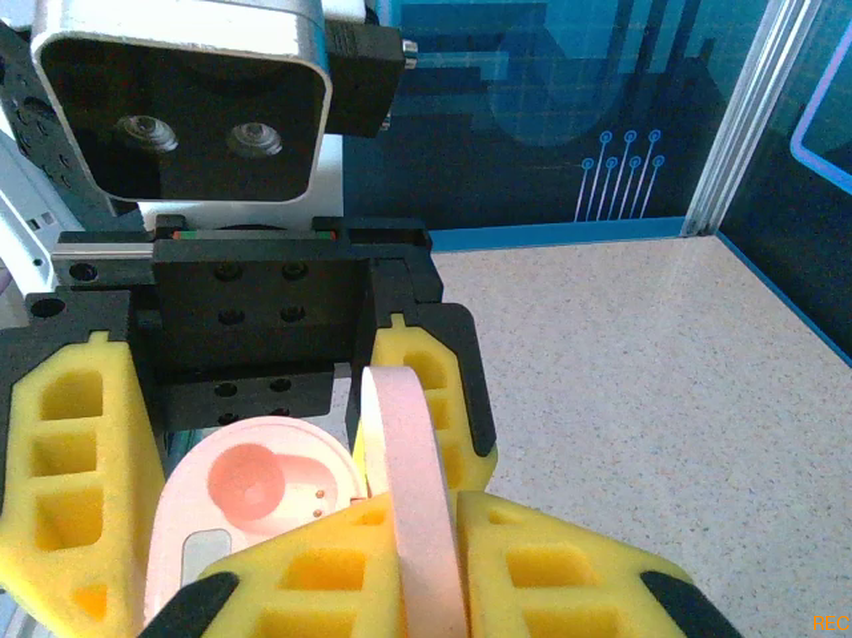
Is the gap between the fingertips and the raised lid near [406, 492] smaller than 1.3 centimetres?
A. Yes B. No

B

